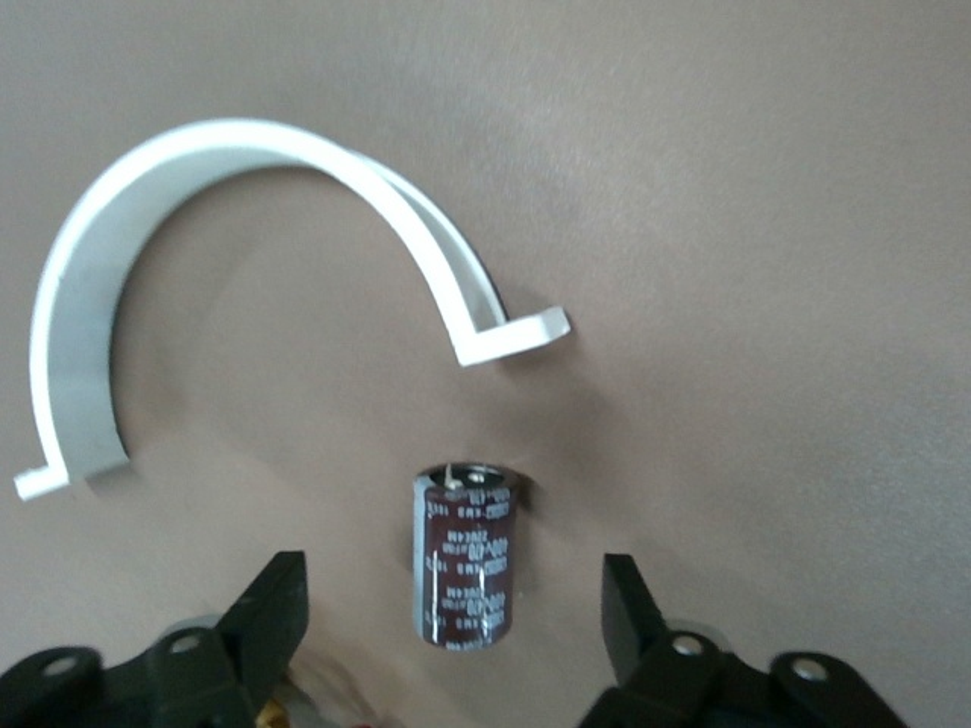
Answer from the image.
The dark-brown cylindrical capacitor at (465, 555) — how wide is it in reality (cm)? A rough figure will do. 3 centimeters
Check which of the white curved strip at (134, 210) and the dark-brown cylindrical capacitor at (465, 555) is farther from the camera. the white curved strip
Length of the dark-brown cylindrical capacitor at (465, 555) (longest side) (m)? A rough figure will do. 0.05 meters
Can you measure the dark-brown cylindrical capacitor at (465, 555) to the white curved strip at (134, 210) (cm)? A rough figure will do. 15 centimeters
